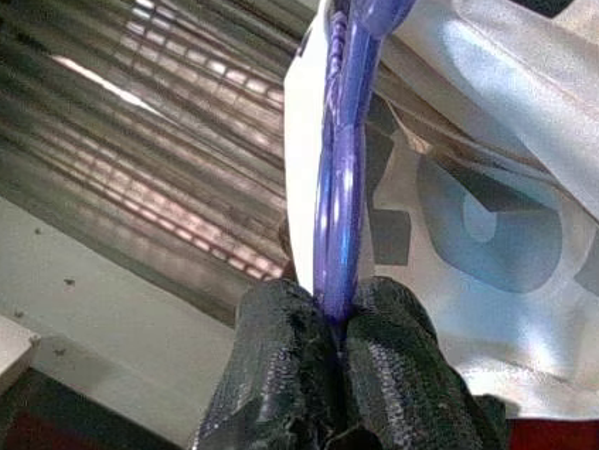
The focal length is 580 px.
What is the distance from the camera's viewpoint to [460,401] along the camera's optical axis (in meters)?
0.065

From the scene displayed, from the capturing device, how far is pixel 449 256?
22.5cm

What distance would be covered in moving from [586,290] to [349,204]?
0.644 ft

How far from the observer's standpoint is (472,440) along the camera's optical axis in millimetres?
61

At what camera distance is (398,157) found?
0.201 metres

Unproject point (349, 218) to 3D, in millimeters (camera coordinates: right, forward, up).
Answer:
(7, 78, 1)

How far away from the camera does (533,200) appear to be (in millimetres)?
222

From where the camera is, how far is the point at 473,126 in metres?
0.181

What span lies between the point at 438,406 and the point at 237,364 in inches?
0.94

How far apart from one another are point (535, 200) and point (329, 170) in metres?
0.162

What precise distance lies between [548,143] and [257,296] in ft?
0.412

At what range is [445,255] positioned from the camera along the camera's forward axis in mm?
224

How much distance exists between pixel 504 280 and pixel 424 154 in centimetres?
6.9

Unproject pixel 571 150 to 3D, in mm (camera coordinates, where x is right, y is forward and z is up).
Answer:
(79, 172, 22)

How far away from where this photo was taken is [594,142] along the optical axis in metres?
0.169

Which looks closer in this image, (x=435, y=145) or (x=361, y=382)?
(x=361, y=382)

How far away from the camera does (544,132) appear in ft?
0.557

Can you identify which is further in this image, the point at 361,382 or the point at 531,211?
the point at 531,211

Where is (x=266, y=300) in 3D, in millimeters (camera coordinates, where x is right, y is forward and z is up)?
(-5, 79, -11)
